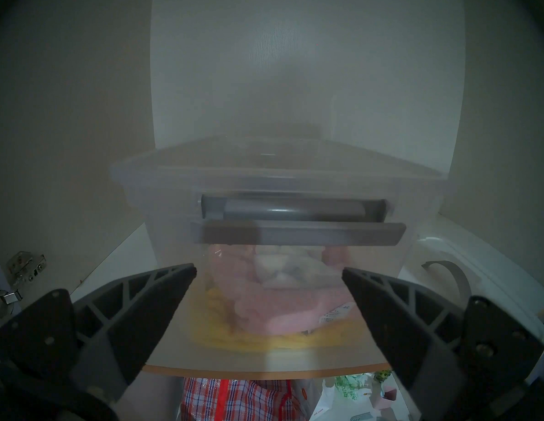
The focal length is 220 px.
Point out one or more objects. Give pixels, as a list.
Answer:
- bag [349,387]
- white box [321,406]

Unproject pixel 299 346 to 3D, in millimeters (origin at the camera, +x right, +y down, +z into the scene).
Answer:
(34, 163, 255)

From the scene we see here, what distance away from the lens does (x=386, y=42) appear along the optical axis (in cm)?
53.4

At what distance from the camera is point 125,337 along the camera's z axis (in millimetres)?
61

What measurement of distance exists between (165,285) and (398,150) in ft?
2.462

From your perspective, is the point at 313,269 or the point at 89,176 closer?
the point at 313,269

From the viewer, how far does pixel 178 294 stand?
0.304 feet

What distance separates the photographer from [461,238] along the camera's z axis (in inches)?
21.80

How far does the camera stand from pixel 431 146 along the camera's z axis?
0.657 meters

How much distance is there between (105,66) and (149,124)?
21.0cm

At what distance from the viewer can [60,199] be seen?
28.4 cm

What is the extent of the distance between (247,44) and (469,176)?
2.474 feet

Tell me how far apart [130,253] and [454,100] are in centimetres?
98.6

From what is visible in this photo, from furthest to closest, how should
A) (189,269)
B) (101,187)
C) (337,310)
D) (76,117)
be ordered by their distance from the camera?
(101,187)
(76,117)
(337,310)
(189,269)

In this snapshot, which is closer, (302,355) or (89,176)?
(302,355)

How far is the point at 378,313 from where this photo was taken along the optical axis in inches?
3.15

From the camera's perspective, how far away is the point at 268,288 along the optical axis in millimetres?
223

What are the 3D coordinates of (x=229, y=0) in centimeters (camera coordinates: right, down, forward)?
(-10.9, -54.1, 47.8)
